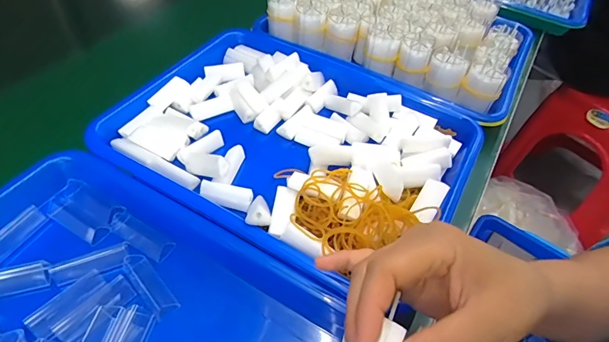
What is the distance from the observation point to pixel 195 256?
12.56 inches

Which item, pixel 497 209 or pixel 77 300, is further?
pixel 497 209

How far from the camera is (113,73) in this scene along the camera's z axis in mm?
1449

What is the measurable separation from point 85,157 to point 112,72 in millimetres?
1261

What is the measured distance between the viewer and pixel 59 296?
29.0 cm

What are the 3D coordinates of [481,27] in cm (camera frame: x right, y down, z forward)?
(21.8, -17.8, 48.5)

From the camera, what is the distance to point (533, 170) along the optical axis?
1.475 meters

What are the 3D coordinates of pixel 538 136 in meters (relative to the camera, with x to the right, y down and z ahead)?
(0.659, -0.097, 1.108)

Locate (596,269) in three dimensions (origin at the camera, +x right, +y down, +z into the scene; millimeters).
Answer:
(204, 69, 274)

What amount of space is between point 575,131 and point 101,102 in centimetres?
157.2

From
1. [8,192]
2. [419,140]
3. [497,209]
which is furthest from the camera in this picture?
[497,209]

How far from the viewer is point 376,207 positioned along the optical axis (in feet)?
1.038

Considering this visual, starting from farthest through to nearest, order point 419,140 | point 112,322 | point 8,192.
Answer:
point 419,140 > point 8,192 > point 112,322

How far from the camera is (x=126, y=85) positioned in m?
1.477

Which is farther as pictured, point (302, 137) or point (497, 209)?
point (497, 209)

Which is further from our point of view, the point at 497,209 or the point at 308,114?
the point at 497,209

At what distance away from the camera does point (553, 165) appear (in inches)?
58.58

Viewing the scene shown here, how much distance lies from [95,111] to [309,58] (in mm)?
1319

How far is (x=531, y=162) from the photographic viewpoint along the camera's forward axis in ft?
4.888

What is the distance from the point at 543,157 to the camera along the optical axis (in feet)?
4.901

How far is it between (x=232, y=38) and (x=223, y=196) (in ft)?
0.771

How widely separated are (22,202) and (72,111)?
1.366 m

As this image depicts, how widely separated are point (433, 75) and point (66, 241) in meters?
0.395
